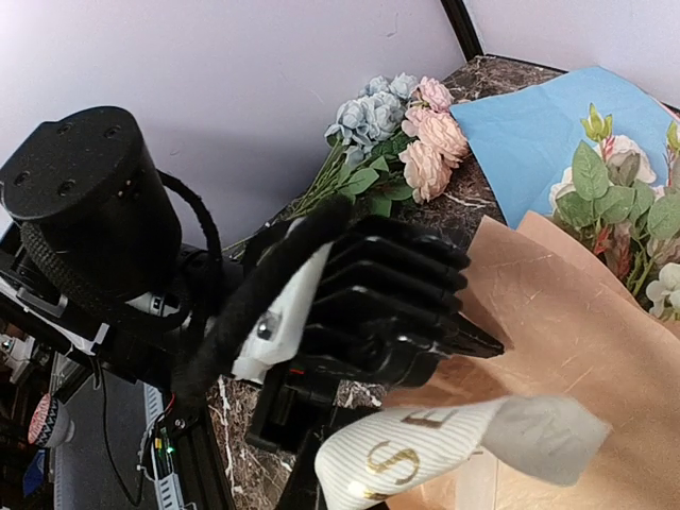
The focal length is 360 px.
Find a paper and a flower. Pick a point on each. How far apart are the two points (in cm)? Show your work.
Paper: pixel (525, 133), depth ≈ 38.7 cm
Flower: pixel (426, 172), depth ≈ 40.5 cm
Gap across the image ≈ 13.9 cm
Depth gap = 40.5 − 38.7 = 1.8 cm
Total distance = √(gap across the image² + depth gap²) = √(13.9² + 1.8²) = 14.0 cm
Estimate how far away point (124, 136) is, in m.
0.107
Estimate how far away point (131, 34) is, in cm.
40.6
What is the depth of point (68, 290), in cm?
11.6
